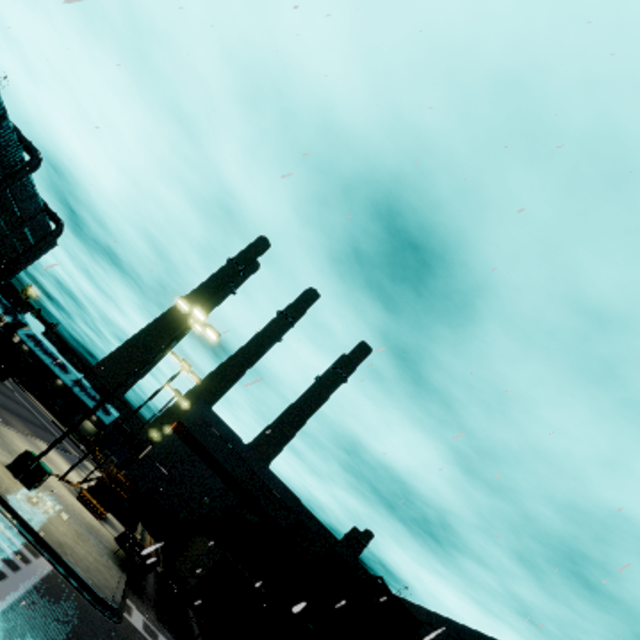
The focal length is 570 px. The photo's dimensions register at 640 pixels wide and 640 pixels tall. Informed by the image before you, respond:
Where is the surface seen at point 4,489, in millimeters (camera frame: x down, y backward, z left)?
(5740, -18334, 10609)

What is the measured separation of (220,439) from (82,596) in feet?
94.2

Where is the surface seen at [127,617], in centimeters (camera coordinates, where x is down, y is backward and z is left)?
(1064, -1922, 687)

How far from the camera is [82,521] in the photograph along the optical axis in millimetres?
26953

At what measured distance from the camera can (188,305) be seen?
982 inches

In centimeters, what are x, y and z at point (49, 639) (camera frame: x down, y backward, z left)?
(688, -1151, 583)

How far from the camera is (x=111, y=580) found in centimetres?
2073

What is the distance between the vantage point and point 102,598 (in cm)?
1711

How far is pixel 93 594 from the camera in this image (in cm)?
1701

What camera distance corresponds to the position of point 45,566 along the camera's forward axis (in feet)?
52.4

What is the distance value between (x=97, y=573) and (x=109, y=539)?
10.9 m

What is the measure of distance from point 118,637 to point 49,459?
78.6ft

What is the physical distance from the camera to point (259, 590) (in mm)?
25043

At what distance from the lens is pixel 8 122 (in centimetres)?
4521

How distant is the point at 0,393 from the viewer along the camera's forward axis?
51266mm
